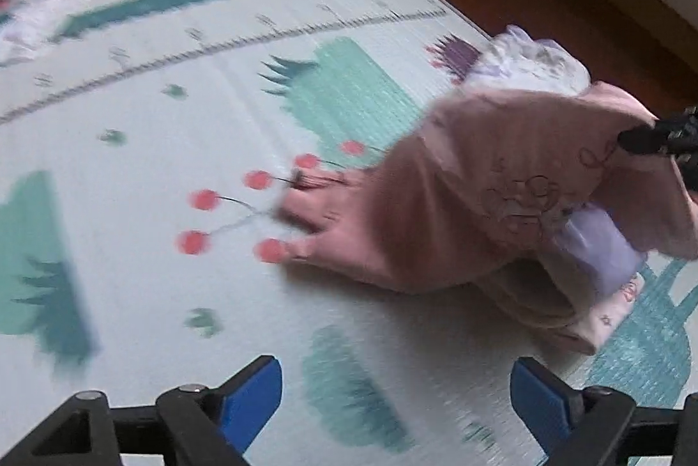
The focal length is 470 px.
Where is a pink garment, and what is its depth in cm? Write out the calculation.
Location: (470, 194)
Opposite edges: (478, 89), (500, 267)
Span in the image = sqrt((500 - 478)**2 + (267 - 89)**2) = 179 px
Physical span ~ 14.5 cm
Distance from the camera = focal length * physical span / span in the image = 470 * 14.5 / 179 = 38.1 cm
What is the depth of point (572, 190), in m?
0.335
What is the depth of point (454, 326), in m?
0.379
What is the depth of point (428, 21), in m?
0.660
